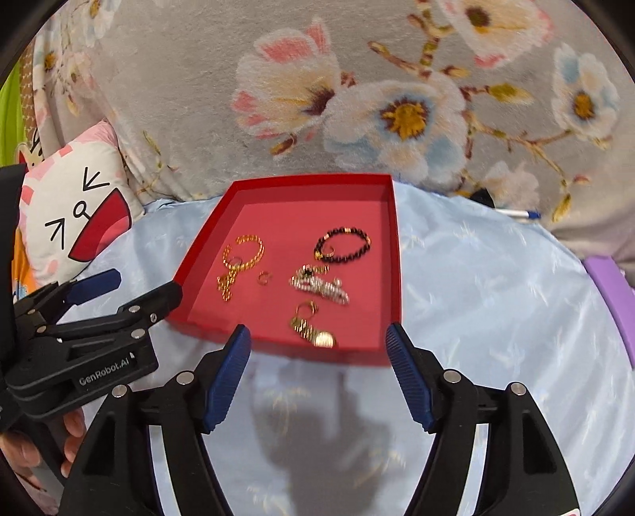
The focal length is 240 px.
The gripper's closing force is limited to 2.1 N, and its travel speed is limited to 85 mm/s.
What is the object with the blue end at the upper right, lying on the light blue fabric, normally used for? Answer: It appears to be a pen or marker, which is normally used for writing.
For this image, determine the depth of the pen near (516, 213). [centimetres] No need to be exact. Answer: 33 centimeters.
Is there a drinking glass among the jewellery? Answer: No, there is not.
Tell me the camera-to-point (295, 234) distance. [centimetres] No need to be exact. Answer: 33 centimeters.
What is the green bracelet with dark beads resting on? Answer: The beaded bracelet is black, not green; it rests on the red tray.
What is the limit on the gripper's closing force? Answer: 2.1 N
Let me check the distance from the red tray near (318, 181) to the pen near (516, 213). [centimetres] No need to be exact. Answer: roughly 35 centimeters
